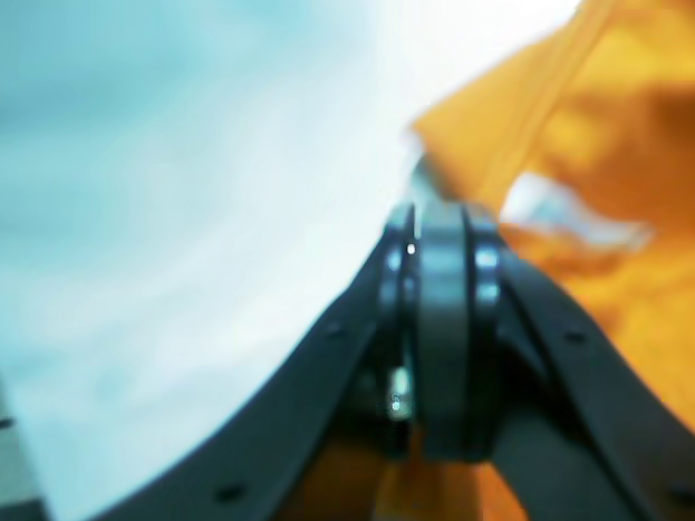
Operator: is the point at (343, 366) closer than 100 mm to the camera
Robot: yes
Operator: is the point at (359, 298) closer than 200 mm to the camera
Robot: yes
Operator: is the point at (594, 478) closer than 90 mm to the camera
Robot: yes
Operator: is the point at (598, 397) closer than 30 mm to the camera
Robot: no
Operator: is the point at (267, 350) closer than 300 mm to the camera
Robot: yes
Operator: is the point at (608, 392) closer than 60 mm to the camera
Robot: no
